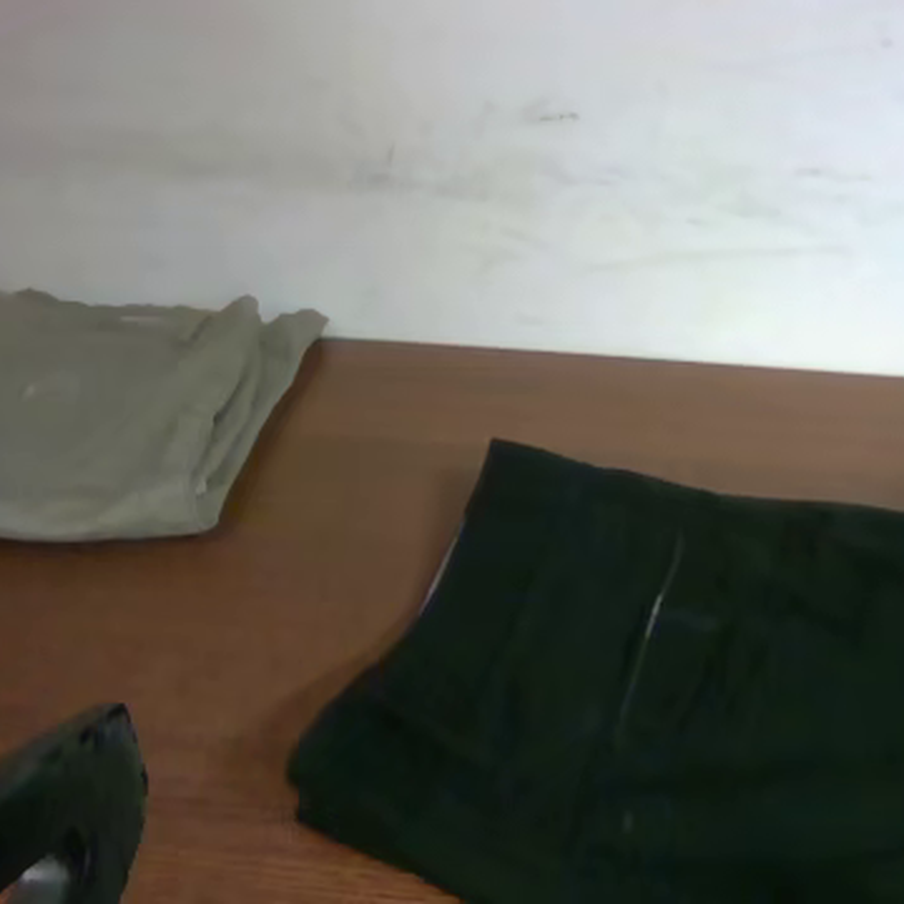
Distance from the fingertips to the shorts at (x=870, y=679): 29.3 cm.
